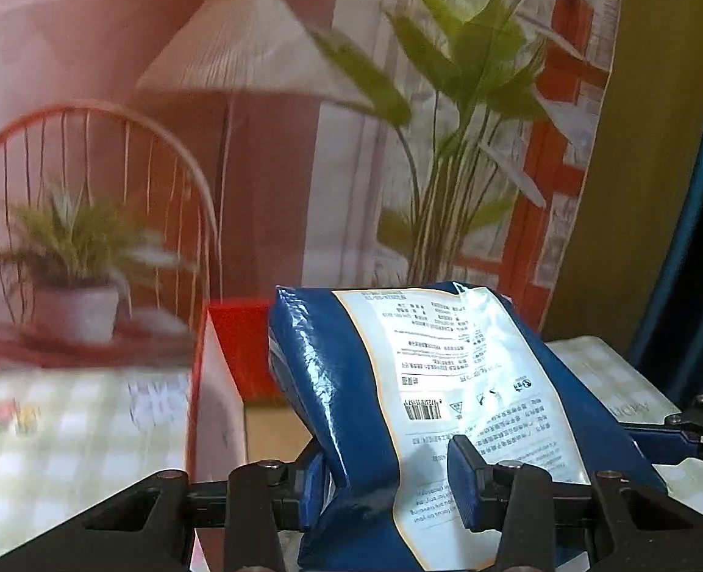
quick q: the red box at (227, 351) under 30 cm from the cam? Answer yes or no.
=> No.
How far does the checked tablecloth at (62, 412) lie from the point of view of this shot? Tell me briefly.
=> I'd say 41 cm.
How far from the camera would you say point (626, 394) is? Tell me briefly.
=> Depth: 54 cm.
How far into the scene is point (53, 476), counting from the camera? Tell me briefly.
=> 33 cm.
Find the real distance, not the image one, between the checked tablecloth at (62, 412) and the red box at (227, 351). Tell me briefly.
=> Around 21 cm.
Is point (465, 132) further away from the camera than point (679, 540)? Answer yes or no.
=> Yes.
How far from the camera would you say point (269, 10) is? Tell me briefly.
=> It's about 45 cm away.
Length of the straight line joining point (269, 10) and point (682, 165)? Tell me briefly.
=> That's roughly 67 cm.
